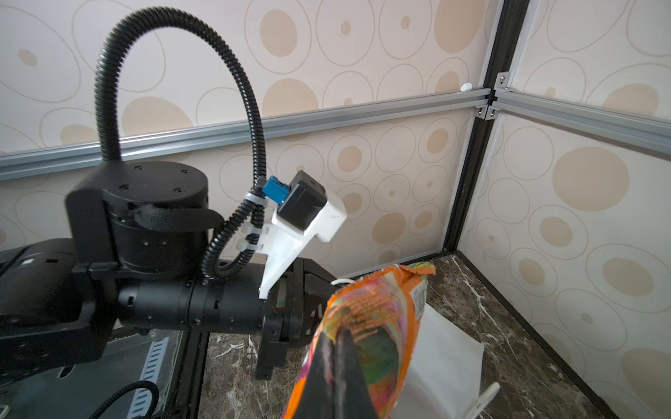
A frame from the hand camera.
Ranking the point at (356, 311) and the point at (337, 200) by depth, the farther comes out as the point at (337, 200).
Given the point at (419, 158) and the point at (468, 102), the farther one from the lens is the point at (419, 158).
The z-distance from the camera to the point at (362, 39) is 414 millimeters.
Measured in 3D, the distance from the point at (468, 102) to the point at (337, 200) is 469 millimeters.
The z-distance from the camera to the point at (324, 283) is 215 millimeters.
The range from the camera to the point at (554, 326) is 503 millimeters.
